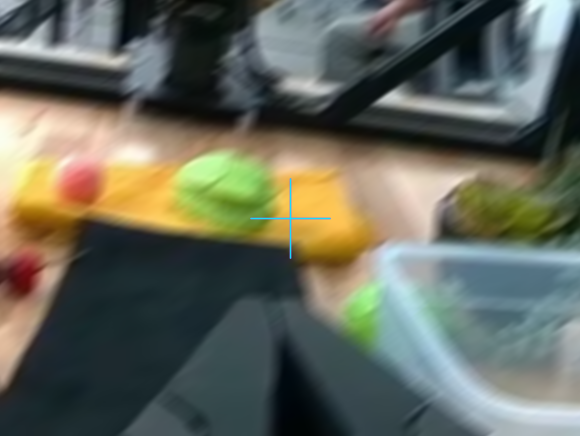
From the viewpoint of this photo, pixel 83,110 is 710 mm away.
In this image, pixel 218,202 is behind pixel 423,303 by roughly 134 mm.
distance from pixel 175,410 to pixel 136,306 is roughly 353 mm
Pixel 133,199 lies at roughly 539 mm from the camera.
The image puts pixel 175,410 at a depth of 71 mm.
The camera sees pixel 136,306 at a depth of 416 mm.
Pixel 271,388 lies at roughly 78 mm from the camera.
